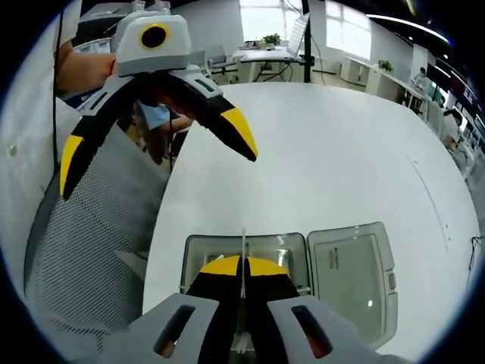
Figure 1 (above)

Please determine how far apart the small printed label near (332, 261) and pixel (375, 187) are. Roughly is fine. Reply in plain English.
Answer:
Measured point to point, the small printed label near (332, 261) and pixel (375, 187) are 17 centimetres apart.
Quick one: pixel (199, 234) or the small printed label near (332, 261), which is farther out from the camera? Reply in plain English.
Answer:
For the small printed label near (332, 261) versus pixel (199, 234), the deeper object is pixel (199, 234).
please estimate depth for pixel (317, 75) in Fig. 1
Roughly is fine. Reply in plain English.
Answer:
Pixel (317, 75) in Fig. 1 sits 314 centimetres from the camera.
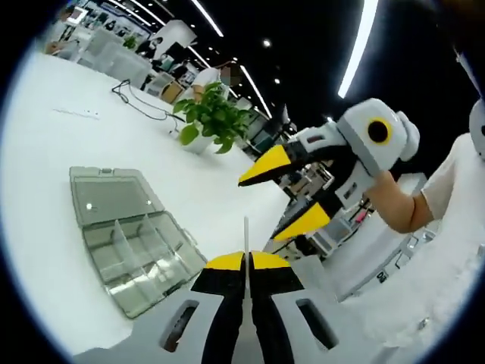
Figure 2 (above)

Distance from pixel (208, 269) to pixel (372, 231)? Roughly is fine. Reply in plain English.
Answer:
As the crow flies, pixel (372, 231) to pixel (208, 269) is 253 centimetres.
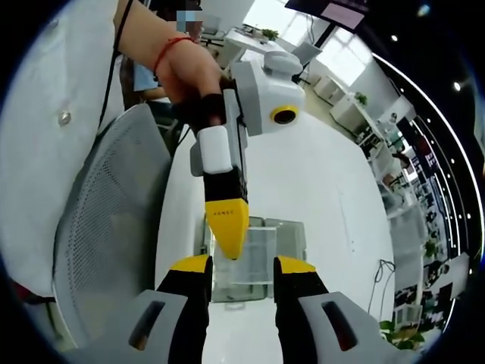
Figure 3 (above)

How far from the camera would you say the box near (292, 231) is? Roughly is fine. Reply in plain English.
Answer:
The estimated depth of the box near (292, 231) from the camera is 34 centimetres.
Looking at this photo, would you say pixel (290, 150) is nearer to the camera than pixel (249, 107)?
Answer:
No
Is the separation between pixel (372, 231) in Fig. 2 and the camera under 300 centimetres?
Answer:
Yes
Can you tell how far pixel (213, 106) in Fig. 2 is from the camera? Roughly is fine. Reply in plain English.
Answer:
Pixel (213, 106) in Fig. 2 is at a depth of 59 centimetres.
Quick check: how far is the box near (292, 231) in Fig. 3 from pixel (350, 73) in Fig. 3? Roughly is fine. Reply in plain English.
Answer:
In the real scene, the box near (292, 231) in Fig. 3 and pixel (350, 73) in Fig. 3 are separated by 577 centimetres, point to point.
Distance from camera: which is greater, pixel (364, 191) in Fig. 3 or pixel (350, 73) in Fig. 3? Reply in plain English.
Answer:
When pixel (364, 191) in Fig. 3 and pixel (350, 73) in Fig. 3 are compared by camera distance, the farther is pixel (350, 73) in Fig. 3.
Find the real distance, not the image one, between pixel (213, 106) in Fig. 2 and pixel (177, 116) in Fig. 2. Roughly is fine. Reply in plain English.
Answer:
Measured point to point, pixel (213, 106) in Fig. 2 and pixel (177, 116) in Fig. 2 are 51 centimetres apart.
